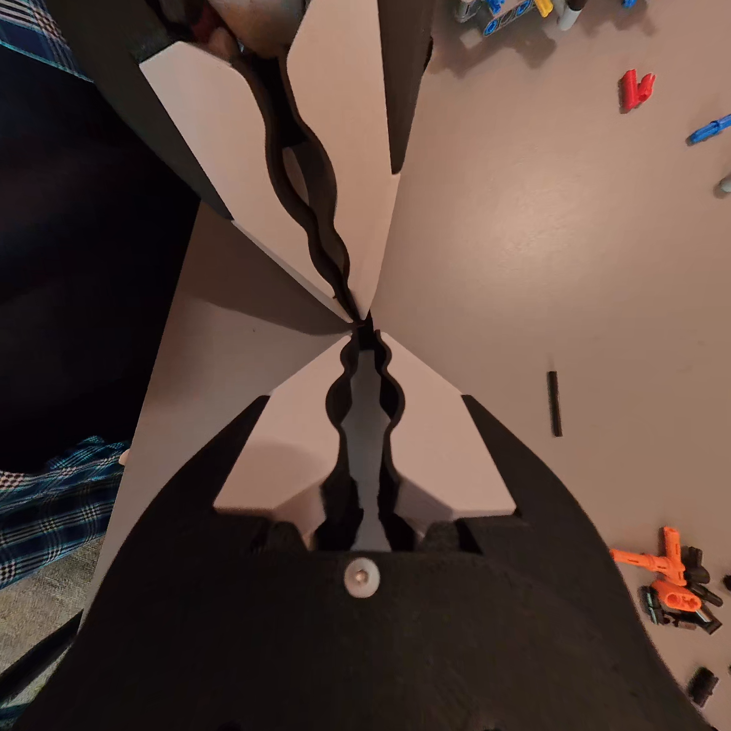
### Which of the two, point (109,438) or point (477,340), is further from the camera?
point (109,438)

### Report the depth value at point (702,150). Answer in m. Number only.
0.141

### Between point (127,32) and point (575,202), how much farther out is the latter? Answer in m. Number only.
0.072

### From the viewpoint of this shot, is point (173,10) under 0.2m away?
Yes

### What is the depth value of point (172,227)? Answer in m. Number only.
0.163

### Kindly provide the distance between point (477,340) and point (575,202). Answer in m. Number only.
0.080

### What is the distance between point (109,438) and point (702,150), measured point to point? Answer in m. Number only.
0.345

